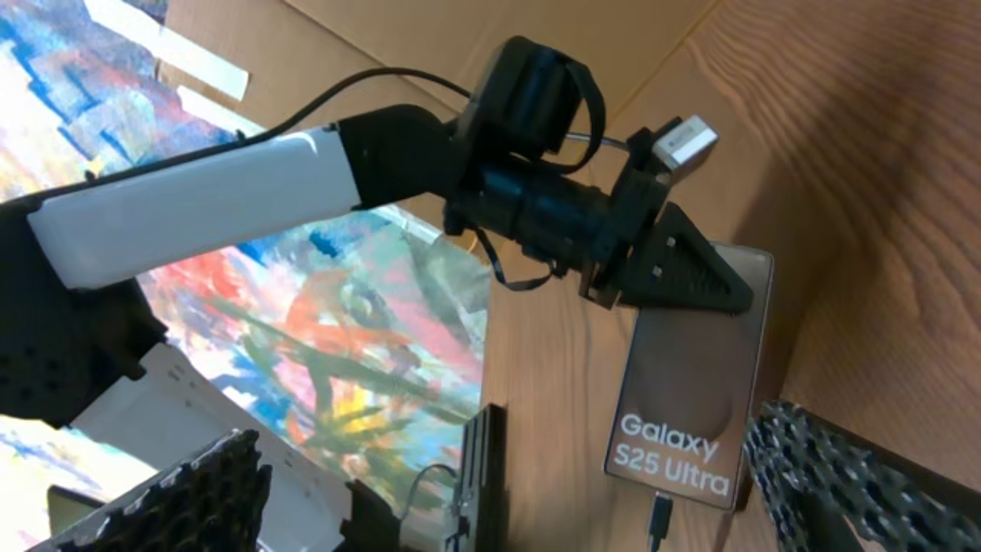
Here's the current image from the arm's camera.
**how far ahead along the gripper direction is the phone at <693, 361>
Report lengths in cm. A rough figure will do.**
about 18 cm

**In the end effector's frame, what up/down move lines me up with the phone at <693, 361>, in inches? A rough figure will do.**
down: 4 in

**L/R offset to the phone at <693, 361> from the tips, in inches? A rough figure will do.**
right: 5 in

